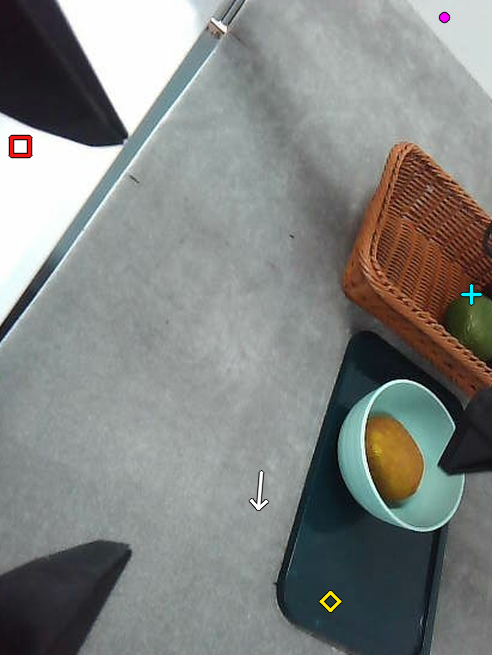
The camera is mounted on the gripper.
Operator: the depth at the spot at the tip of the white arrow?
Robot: ~40.7 centimetres.
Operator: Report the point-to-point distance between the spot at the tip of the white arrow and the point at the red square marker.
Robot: ~31.7 centimetres.
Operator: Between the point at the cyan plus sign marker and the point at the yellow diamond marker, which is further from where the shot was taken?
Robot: The point at the cyan plus sign marker.
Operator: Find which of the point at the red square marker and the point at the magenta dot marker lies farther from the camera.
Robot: The point at the magenta dot marker.
